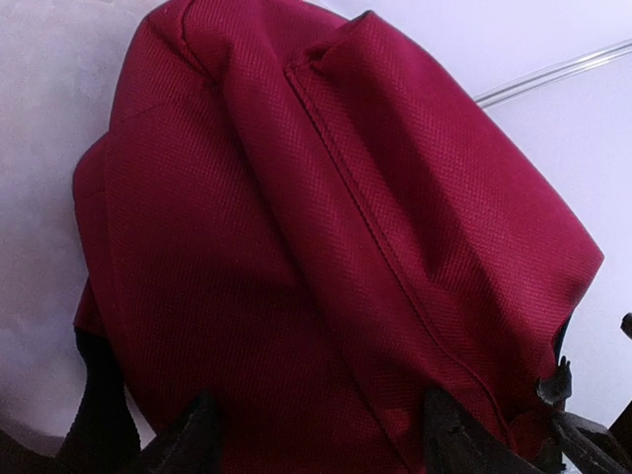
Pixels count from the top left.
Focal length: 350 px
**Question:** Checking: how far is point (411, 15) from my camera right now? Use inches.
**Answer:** I'd estimate 18.9 in.

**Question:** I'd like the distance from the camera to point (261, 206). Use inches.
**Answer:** Somewhere near 3.6 in.

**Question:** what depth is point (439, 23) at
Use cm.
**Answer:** The camera is 50.2 cm from point (439, 23).

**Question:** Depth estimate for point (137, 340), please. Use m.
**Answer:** It's about 0.098 m away.

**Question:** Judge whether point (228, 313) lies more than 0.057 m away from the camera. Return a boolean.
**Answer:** true

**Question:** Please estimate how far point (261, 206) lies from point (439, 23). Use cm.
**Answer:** Roughly 59.5 cm in a straight line.

